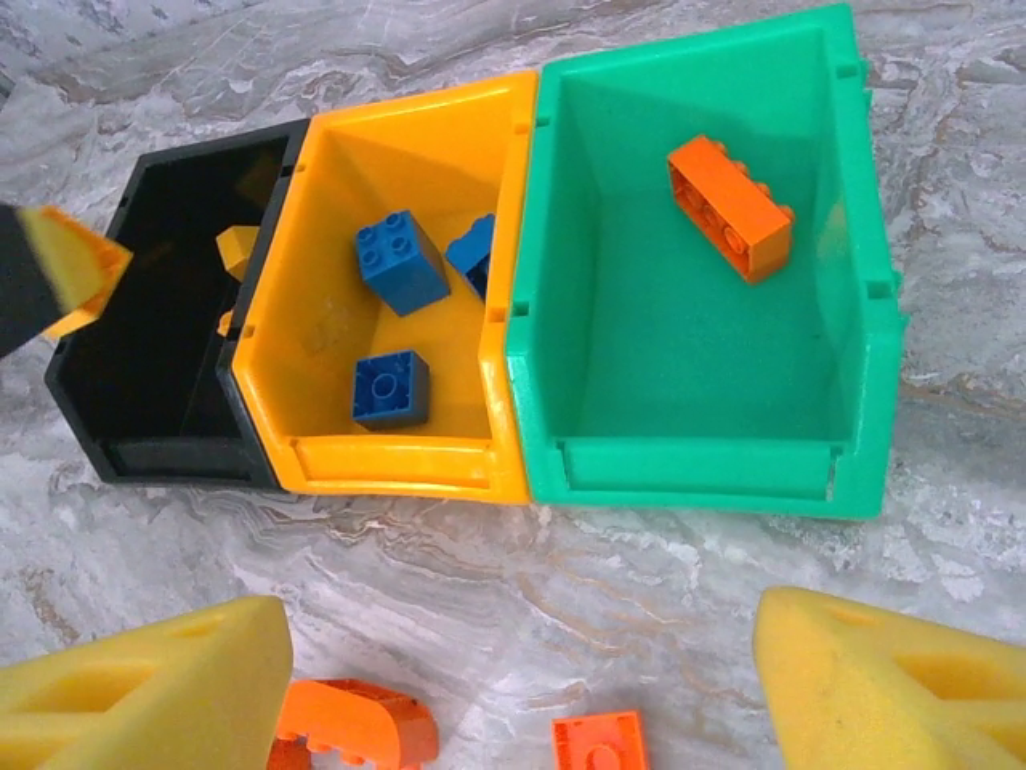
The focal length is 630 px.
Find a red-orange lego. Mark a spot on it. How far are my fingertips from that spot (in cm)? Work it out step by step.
Where the fingertips would meet: at (522, 622), depth ≈ 9.3 cm
Red-orange lego: at (735, 212), depth ≈ 26.0 cm
Ahead = object depth - fingertip depth = 26.0 - 9.3 = 16.7 cm
Right of the fingertips ≈ 9.0 cm
Down from the fingertips ≈ -10.7 cm
Straight-line distance = sqrt(ahead^2 + right^2 + down^2) = sqrt(16.7^2 + 9.0^2 + (-10.7)^2) = 21.8 cm
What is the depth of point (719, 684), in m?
0.226
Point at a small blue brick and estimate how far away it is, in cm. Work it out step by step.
Position in the image: (401, 260)
Opposite edges: (379, 223), (421, 306)
Span in pixels = sqrt((421 - 379)^2 + (306 - 223)^2) = 93 px
Real span ≈ 4.7 cm
Depth = focal length * real span / span in pixels = 630 * 4.7 / 93 = 31.8 cm
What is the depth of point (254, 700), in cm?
8.3
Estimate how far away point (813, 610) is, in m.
0.081
